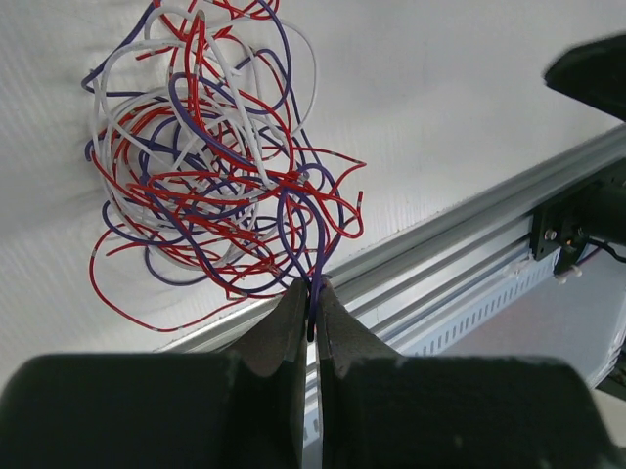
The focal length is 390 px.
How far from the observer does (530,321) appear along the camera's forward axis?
0.52 m

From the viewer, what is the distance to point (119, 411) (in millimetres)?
30

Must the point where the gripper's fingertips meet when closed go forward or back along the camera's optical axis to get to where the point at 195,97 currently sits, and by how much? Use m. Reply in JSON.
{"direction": "forward", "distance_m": 0.021}

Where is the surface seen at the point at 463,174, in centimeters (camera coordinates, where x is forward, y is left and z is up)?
(32.5, -12.6, 5.6)

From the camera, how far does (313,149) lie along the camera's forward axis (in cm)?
23.4

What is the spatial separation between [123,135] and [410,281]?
9.99 inches

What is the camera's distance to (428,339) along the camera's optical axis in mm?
390

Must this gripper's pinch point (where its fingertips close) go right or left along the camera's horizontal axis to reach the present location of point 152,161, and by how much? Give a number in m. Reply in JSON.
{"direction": "left", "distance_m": 0.079}

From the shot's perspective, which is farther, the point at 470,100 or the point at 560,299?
the point at 560,299

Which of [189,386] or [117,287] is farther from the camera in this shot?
[117,287]

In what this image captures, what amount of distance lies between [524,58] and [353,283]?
0.770 feet

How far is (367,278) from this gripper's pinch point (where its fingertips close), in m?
0.17

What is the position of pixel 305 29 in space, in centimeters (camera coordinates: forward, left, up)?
(20.7, 0.5, 11.5)

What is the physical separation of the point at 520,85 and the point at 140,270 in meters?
0.33

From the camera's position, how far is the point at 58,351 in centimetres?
19.9

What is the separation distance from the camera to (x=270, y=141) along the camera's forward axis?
0.21m

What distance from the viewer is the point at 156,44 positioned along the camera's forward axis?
6.51 inches

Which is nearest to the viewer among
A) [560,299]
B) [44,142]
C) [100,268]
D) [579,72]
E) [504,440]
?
[504,440]

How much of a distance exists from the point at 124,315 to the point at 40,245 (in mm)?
55

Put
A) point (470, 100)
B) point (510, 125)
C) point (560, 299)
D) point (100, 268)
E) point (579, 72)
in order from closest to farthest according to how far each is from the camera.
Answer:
point (579, 72) < point (100, 268) < point (470, 100) < point (510, 125) < point (560, 299)

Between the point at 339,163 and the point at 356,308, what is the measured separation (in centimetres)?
12.4

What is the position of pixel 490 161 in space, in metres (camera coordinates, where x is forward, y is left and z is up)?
(0.340, -0.156, 0.070)

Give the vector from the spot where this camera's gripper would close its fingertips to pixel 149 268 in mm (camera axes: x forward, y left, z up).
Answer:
(58, 88, 2)

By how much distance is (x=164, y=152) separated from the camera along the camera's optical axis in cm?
19.0

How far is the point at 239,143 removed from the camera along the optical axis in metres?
0.19

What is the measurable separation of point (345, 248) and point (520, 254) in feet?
0.85

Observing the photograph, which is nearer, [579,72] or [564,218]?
[579,72]
